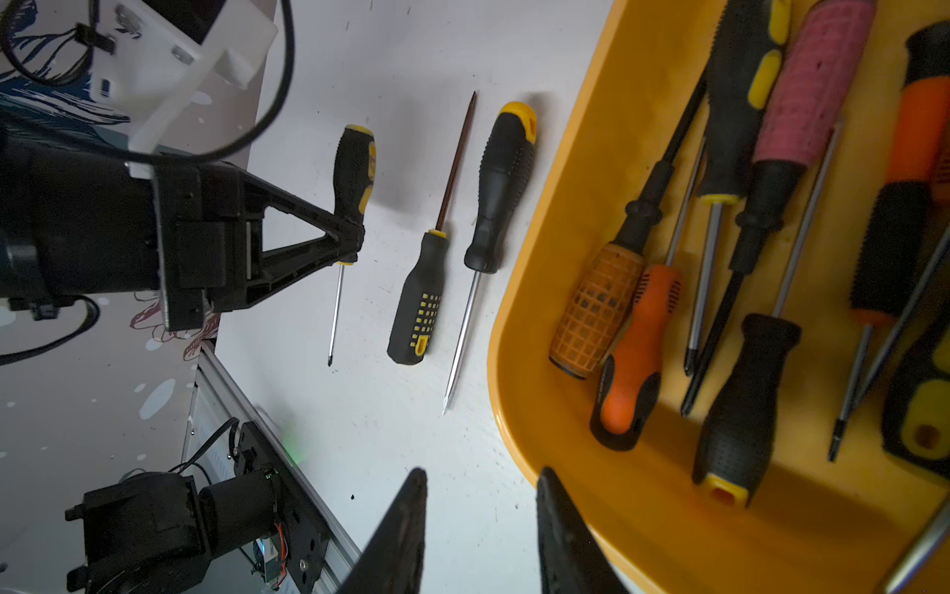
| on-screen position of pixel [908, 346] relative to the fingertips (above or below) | above |
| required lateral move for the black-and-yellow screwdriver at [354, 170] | left |
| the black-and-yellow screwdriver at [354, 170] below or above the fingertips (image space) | above |
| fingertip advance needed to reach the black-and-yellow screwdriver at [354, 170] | 6in |
